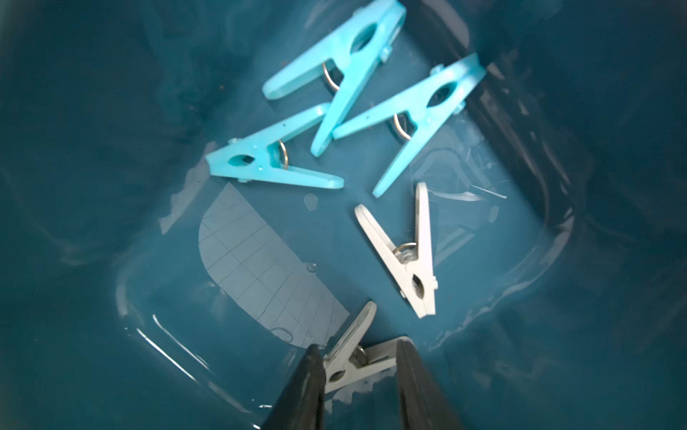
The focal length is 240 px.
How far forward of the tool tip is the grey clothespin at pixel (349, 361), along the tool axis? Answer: 1.6 centimeters.
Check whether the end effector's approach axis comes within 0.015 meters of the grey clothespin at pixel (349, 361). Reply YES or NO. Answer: NO.
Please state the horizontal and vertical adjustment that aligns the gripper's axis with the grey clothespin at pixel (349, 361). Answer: Left: 0.1 centimeters and down: 3.0 centimeters.
